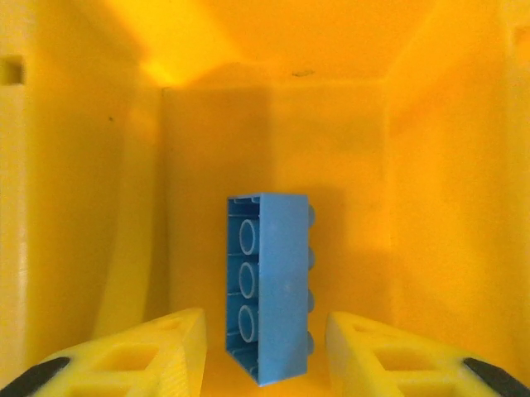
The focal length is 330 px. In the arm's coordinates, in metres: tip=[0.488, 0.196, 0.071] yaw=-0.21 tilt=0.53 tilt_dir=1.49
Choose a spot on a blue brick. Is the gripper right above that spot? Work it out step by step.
Blue brick: pixel (269, 285)
Where the gripper would land: (270, 314)
Offset right in the image ≈ 0.000 m
Offset up in the image ≈ 0.009 m
Image right, in the arm's axes = (cos(yaw), sin(yaw)) = (cos(-0.21), sin(-0.21)) = (0.978, -0.208)
Image up, in the arm's axes = (-sin(yaw), cos(yaw)) = (0.208, 0.978)
Move = offset right · image right + offset up · image up = 0.000 · (0.978, -0.208) + 0.009 · (0.208, 0.978) = (0.002, 0.009) m
New position = tip + move = (0.488, 0.196) + (0.002, 0.009) = (0.490, 0.205) m
Distance to move = √(0.002² + 0.009²) = 0.009 m
Lined up (within 0.02 m)? 0.009 < 0.02, so yes
